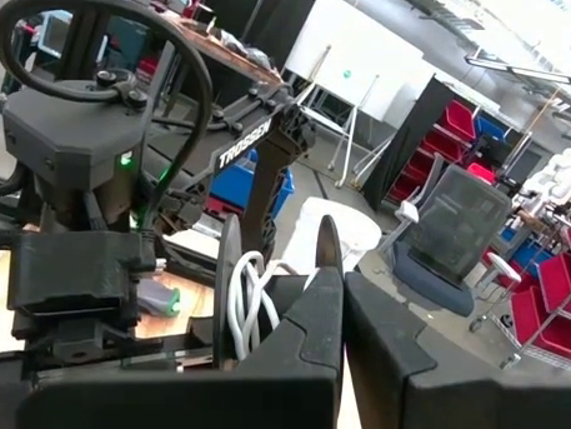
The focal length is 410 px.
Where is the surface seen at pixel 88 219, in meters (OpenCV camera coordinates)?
(-0.117, 0.003, 0.244)

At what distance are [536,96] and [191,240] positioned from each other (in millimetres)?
5847

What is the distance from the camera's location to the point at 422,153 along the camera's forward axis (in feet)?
15.429

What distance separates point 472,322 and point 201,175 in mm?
3505

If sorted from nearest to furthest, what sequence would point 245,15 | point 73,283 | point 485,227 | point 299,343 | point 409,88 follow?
point 299,343 < point 73,283 < point 485,227 < point 245,15 < point 409,88

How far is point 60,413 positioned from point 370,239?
79.28 inches

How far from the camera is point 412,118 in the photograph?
4729 millimetres

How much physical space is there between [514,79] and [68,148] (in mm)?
6149

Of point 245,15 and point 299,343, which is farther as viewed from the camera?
point 245,15

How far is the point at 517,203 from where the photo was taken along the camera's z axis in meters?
3.271

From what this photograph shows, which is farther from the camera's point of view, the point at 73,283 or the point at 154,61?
the point at 154,61

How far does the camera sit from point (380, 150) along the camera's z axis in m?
5.357

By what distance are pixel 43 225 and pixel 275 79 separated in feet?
7.511

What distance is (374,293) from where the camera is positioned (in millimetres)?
88

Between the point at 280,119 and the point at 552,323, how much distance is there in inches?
126.56

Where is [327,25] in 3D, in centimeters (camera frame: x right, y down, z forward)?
(49.4, -217.3, 464.7)

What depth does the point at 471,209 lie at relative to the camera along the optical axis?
2429mm

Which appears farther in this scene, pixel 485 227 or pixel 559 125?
pixel 559 125

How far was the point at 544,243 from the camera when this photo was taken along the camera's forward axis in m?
3.145

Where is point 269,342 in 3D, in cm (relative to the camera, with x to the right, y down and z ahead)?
(-0.3, 2.1, 6.6)

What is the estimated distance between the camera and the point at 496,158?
4.615 meters

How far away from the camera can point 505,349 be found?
3093mm

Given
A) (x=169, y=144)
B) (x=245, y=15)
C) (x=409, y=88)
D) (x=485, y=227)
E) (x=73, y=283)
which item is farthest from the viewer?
(x=409, y=88)
